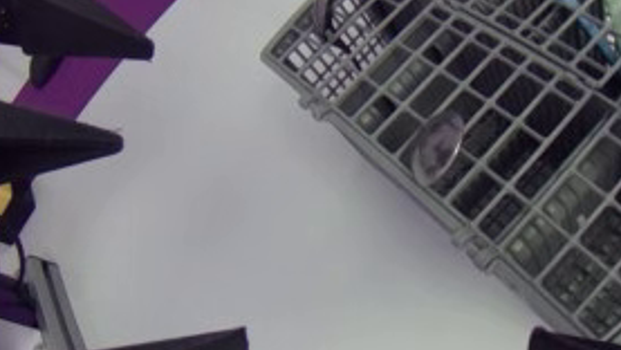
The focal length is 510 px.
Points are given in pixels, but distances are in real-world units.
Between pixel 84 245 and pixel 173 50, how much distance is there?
0.740 feet

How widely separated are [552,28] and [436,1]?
5.5 centimetres

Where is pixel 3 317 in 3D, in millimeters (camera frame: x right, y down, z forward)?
(-275, 116, 377)

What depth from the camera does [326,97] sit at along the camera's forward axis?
0.227 m

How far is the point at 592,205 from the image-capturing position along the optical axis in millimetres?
152

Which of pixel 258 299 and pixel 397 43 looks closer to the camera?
pixel 397 43

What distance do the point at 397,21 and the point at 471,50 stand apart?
1.74 inches

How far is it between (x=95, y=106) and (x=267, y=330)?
1.276 ft

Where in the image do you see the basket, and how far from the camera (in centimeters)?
(527, 124), 17.6 centimeters

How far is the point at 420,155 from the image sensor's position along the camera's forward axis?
186 millimetres

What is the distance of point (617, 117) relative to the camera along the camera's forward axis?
15.5cm

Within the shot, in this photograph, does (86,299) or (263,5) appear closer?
(86,299)

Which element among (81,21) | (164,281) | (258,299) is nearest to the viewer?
(81,21)

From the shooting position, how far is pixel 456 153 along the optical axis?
17.8 cm

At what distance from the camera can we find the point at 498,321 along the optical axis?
261 mm

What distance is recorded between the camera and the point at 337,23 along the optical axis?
0.806 ft

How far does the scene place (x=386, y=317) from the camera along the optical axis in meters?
0.296

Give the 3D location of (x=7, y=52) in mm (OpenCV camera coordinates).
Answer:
(-642, -260, 912)
